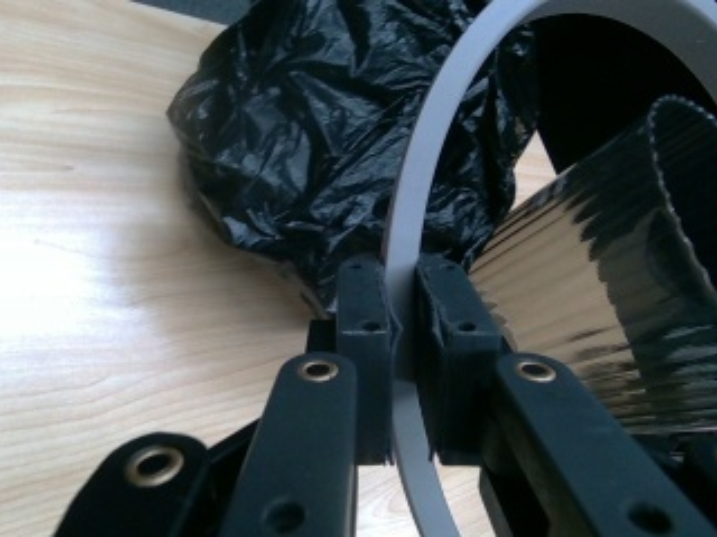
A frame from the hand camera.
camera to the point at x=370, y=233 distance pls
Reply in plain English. About 297 mm from the camera.
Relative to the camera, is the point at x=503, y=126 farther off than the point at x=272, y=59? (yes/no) yes
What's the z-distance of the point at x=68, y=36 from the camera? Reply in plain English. 381 mm.
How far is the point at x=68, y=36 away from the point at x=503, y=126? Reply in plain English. Roughly 345 mm in a straight line.
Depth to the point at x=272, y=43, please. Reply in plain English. Around 265 mm.
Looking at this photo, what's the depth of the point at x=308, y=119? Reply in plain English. It's roughly 284 mm from the lens.
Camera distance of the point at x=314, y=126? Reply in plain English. Its depth is about 284 mm.
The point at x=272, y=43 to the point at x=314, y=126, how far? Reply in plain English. approx 50 mm
